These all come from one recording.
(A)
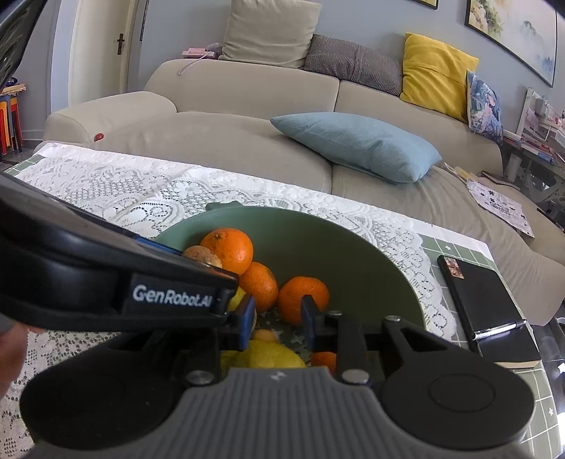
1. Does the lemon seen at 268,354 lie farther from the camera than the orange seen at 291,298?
no
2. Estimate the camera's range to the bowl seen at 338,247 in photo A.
roughly 23.2 cm
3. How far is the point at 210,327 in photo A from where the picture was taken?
roughly 8.8 cm
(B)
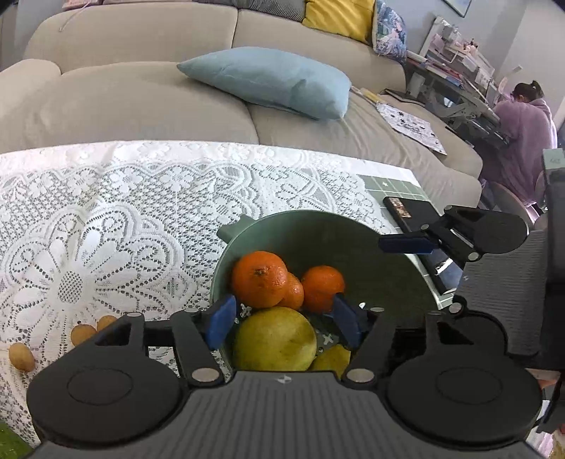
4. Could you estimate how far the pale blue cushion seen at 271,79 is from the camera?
roughly 55.4 cm
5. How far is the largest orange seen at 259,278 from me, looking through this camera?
roughly 18.5 cm
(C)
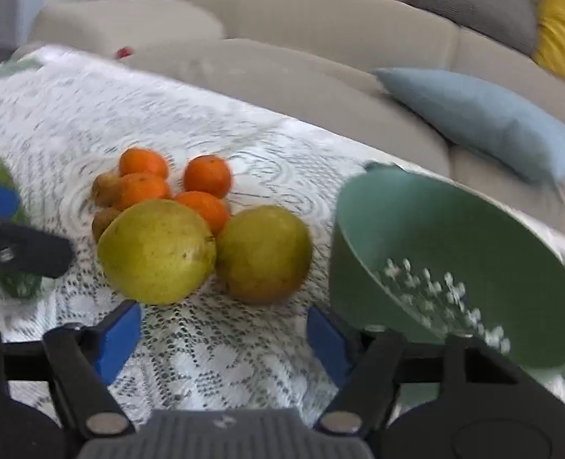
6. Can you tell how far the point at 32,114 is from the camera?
roughly 42.5 cm
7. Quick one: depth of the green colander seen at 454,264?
roughly 32.8 cm
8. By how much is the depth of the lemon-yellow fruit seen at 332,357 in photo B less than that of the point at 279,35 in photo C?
104.6 cm
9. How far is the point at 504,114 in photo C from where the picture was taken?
roughly 66.9 cm
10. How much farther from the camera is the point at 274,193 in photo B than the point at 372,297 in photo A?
17.5 cm
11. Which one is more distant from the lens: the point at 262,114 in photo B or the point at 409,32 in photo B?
the point at 409,32 in photo B
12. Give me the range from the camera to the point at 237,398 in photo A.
roughly 4.6 cm
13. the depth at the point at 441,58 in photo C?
roughly 113.9 cm
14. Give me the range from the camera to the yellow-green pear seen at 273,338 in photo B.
roughly 17.2 cm
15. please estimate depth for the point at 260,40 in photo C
roughly 125.5 cm
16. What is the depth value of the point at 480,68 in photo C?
roughly 111.4 cm
